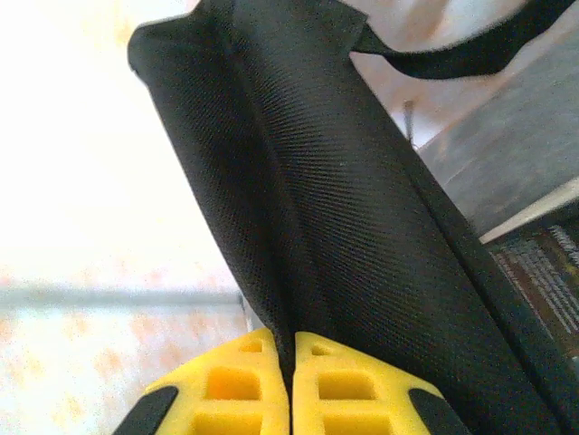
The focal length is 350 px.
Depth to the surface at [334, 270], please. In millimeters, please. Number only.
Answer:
107
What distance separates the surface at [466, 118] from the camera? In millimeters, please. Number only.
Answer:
460
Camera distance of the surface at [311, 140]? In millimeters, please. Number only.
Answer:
114
